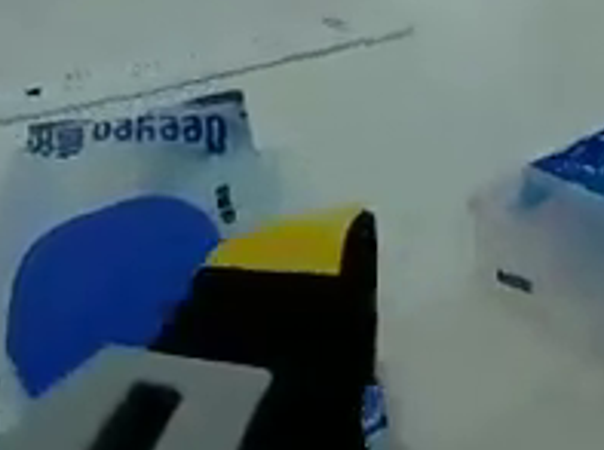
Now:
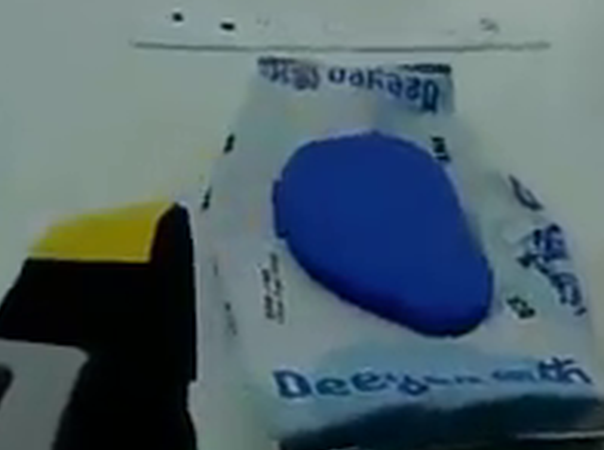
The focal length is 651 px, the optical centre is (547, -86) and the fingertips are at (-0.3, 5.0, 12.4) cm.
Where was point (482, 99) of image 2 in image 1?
[303, 119]
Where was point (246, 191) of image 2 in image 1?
out of view
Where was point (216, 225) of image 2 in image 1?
out of view
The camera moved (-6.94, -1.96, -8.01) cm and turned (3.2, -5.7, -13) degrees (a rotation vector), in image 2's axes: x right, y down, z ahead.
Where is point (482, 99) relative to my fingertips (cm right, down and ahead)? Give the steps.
In image 1: (303, 119)
Lens distortion: too large to triangulate
Estimated depth ≈ 37.0 cm
Right of the camera ≈ -3.8 cm
Down from the camera ≈ 10.9 cm
From the fingertips = (right, down, depth) − fingertips = (-3.8, 10.9, 37.0) − (-0.3, 5.0, 12.4) = (-3.5, 5.9, 24.6) cm
Between the fingers? no
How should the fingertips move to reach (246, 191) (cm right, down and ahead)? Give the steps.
In image 1: out of view, so can't triangulate
Estimated depth ≈ 20.1 cm
Right of the camera ≈ -10.8 cm
Down from the camera ≈ 10.0 cm
From the fingertips = (right, down, depth) − fingertips = (-10.8, 10.0, 20.1) − (-0.3, 5.0, 12.4) = (-10.5, 5.0, 7.7) cm
Between the fingers? no
